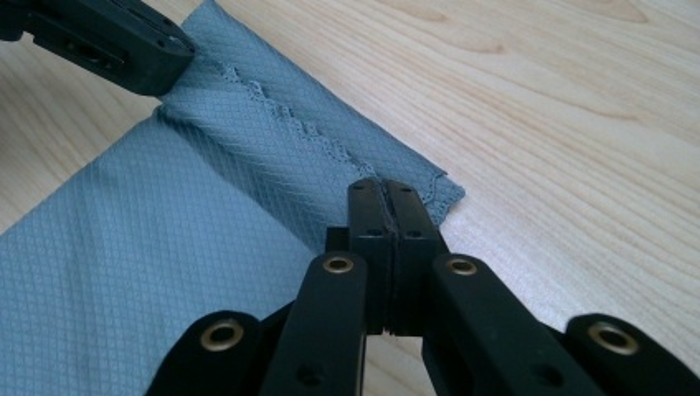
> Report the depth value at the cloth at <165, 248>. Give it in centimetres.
Approx. 13.3 cm.
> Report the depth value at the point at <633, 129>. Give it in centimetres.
Approx. 15.1 cm.
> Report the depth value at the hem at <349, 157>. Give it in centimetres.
Approx. 12.2 cm.
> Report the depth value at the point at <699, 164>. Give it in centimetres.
Approx. 14.3 cm.
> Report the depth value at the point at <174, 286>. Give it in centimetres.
Approx. 12.0 cm.
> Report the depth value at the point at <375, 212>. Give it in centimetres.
Approx. 8.7 cm.
